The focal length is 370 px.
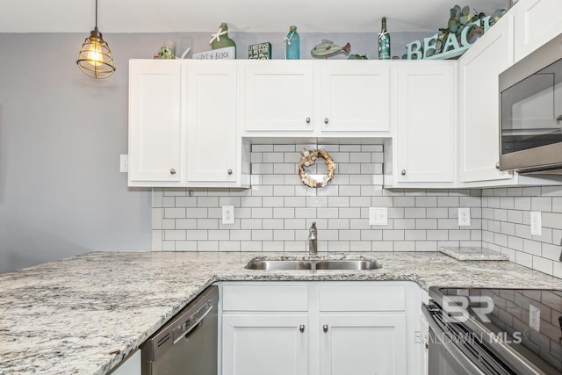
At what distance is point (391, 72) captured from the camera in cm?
218

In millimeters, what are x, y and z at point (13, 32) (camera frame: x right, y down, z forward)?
(-1833, -1066, 2504)

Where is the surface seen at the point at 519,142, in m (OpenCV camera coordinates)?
(0.89, -0.17, 1.36)

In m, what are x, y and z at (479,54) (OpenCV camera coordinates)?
(1.02, -0.68, 1.87)

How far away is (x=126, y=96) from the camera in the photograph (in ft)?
8.24

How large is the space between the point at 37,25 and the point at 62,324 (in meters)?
2.22

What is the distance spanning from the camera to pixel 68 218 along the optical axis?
8.23 ft

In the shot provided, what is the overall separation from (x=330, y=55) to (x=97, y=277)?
189cm

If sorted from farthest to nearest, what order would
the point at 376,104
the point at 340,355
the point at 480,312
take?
the point at 376,104
the point at 340,355
the point at 480,312

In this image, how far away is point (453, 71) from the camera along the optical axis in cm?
216

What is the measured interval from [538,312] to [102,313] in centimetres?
143

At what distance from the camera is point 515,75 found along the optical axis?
4.59ft

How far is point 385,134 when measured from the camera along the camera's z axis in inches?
85.9

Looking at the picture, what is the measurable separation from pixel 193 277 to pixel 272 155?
1068mm

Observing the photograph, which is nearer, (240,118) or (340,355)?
(340,355)

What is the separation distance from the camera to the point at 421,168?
217 cm

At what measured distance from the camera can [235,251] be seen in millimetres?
2479

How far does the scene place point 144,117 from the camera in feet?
7.22

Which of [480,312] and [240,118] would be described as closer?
[480,312]

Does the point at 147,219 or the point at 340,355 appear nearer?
the point at 340,355

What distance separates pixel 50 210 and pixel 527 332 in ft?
8.94

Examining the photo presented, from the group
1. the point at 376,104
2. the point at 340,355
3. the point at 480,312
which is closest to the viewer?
the point at 480,312

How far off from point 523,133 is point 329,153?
127cm
